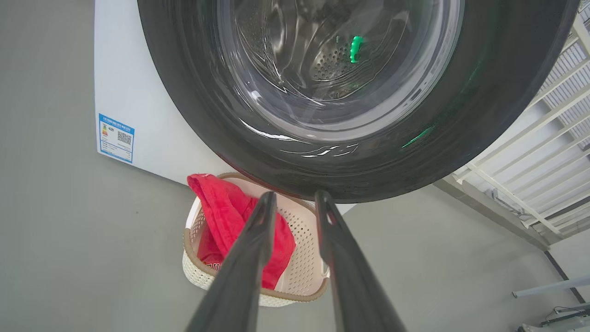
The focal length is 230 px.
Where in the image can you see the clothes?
[216, 208]

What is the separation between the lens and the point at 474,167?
1.431 m

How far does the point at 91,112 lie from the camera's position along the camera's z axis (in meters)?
0.480

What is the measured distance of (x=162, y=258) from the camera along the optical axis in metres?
0.419

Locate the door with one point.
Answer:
(207, 115)

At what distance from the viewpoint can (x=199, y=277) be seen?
1.302ft

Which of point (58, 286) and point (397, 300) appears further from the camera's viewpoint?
point (397, 300)

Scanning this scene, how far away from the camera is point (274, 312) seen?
1.599 ft

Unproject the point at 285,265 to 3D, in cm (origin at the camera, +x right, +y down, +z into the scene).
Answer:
(-2.6, 21.2, 51.9)

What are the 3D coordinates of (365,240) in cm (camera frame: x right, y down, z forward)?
(26.8, 24.9, 85.5)

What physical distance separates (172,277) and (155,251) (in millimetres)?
60

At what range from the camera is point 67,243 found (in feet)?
1.117

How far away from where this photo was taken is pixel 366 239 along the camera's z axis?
861mm

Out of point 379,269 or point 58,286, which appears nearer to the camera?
point 58,286

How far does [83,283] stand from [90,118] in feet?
1.159

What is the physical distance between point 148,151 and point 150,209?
120mm

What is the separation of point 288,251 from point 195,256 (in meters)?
0.220

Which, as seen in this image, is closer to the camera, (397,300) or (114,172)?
(114,172)

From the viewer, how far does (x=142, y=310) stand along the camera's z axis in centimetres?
35.6
